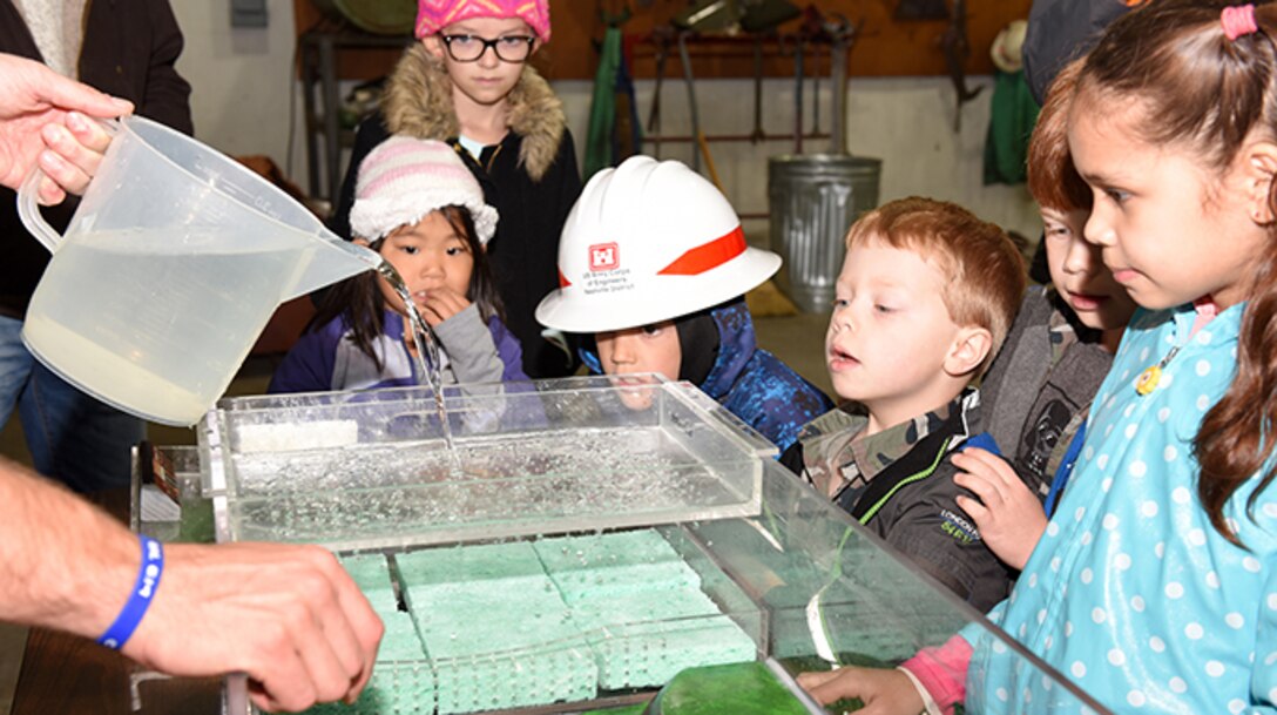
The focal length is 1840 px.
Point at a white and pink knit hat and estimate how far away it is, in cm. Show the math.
Location: (414, 188)
Edge pixels: (356, 188), (481, 189)
Apparent span = √((481 − 356)² + (189 − 188)²) = 125 px
True span ≈ 20.0 cm
Depth = focal length × true span / apparent span = 1840 × 20.0 / 125 = 294.4 cm
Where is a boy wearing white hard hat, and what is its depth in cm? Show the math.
Location: (675, 294)
Edge pixels: (585, 187), (795, 437)
Apparent span = √((795 − 585)² + (437 − 187)²) = 326 px
True span ≈ 46.7 cm
Depth = focal length × true span / apparent span = 1840 × 46.7 / 326 = 263.6 cm
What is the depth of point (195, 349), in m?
1.956
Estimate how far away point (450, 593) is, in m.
1.971
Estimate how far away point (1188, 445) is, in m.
1.873
